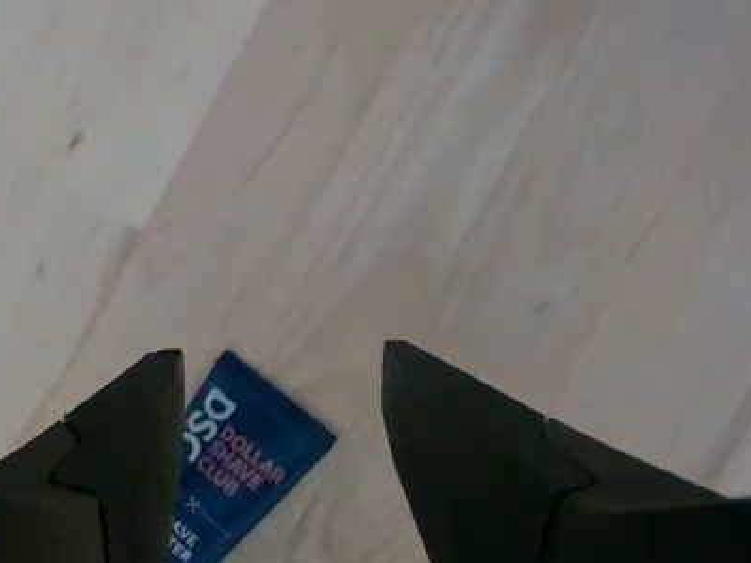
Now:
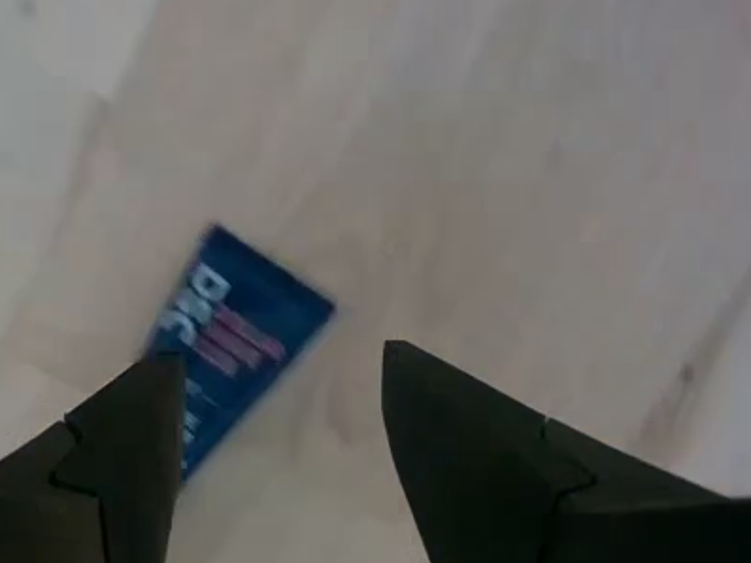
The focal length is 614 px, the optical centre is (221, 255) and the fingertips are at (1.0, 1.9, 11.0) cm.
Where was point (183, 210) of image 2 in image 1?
[200, 331]
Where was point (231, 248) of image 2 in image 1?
[240, 373]
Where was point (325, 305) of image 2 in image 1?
[326, 434]
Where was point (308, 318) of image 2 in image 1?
[308, 445]
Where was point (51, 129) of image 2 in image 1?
[84, 250]
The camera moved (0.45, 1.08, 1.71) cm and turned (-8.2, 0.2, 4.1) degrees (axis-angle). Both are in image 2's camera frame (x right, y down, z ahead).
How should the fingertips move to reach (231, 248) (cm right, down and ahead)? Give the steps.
Same point in image 1: (240, 373)
Lens distortion: small
Corrected for the turn = (240, 373) rotated by (8.2, -0.2, -4.1) degrees = (243, 282)
Disparity in y = 282 - 248 = 34 px
Pixels from centre = 282 - 255 = 27 px
Depth = (focal length * move down - pixels from centre * move ahead) / disparity = (614 * 1.08 - 27 * 1.71) / 34 = (663.12 - 46.17) / 34 = 616.95 / 34 = 18.1 cm
Right of the camera = (x - centre x) * depth / focal length = (231 - 221) * 18.1 / 614 = 0.3 cm
Down from the camera = (y - centre y) * depth / focal length = (248 - 255) * 18.1 / 614 = -0.2 cm
From the fingertips = (right, down, depth) - fingertips = (0.3, -0.2, 18.1) - (1.0, 1.9, 11.0) = (-0.7, -2.1, 7.1) cm
Would the fingertips close on that exact spot? no
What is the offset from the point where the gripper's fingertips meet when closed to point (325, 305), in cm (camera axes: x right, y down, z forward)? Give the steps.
Same point in image 1: (326, 434)
Lens distortion: small
Corrected for the turn = (326, 434) rotated by (8.2, -0.2, -4.1) degrees = (330, 334)
Disparity in y = 334 - 305 = 29 px
Pixels from centre = 334 - 255 = 79 px
Depth = (focal length * move down - pixels from centre * move ahead) / disparity = (614 * 1.08 - 79 * 1.71) / 29 = (663.12 - 135.09) / 29 = 528.03 / 29 = 18.2 cm
Right of the camera = (x - centre x) * depth / focal length = (325 - 221) * 18.2 / 614 = 3.1 cm
Down from the camera = (y - centre y) * depth / focal length = (305 - 255) * 18.2 / 614 = 1.5 cm
From the fingertips = (right, down, depth) - fingertips = (3.1, 1.5, 18.2) - (1.0, 1.9, 11.0) = (2.1, -0.4, 7.2) cm
Would the fingertips close on that exact spot? no
